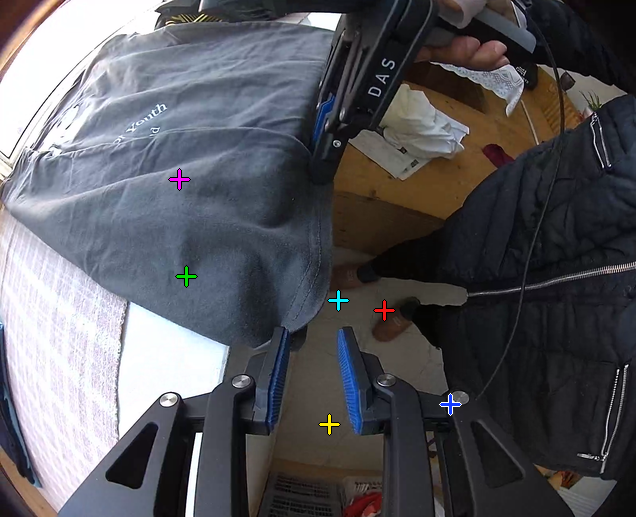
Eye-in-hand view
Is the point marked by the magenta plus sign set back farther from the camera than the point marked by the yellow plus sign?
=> no
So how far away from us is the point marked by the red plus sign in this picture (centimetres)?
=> 106.7 centimeters
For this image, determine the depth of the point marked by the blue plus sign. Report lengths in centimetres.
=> 6.4 centimeters
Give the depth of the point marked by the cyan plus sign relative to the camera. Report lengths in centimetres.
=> 107.9 centimeters
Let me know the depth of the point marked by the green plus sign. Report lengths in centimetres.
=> 13.2 centimeters
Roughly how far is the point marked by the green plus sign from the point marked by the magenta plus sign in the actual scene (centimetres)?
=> 6.6 centimeters
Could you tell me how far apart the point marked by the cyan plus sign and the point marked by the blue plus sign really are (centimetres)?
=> 102.0 centimeters
